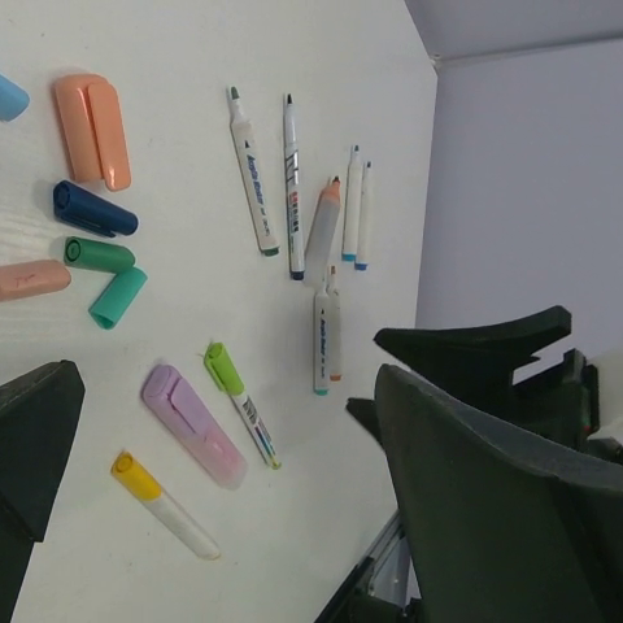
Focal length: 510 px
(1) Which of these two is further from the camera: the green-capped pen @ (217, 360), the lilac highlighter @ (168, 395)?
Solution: green-capped pen
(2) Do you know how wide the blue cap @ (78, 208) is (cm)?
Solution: 1.4
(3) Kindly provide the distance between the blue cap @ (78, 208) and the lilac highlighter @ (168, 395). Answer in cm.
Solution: 10.3
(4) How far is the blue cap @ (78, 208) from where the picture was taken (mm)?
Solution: 200
